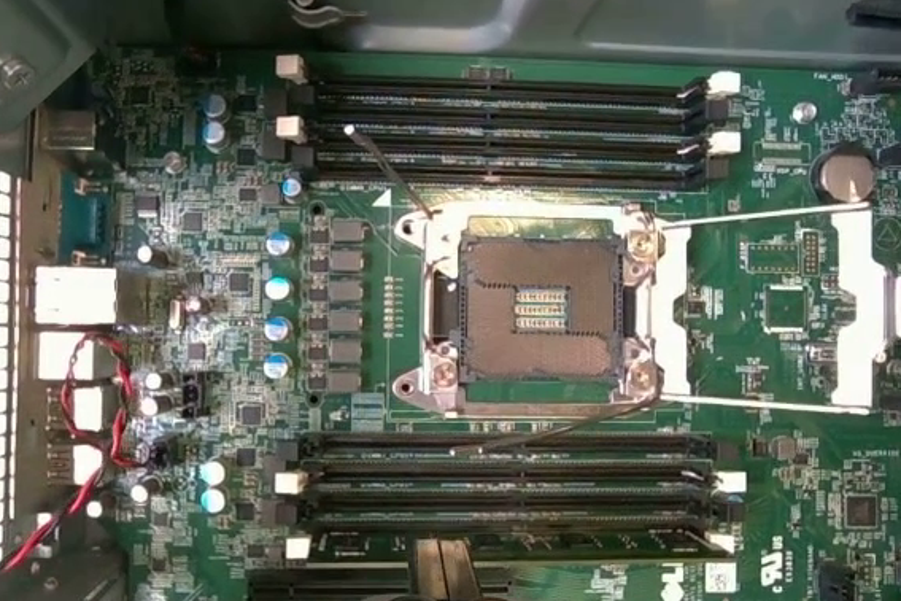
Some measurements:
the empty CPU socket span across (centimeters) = 5.8
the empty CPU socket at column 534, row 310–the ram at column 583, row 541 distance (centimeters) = 8.0
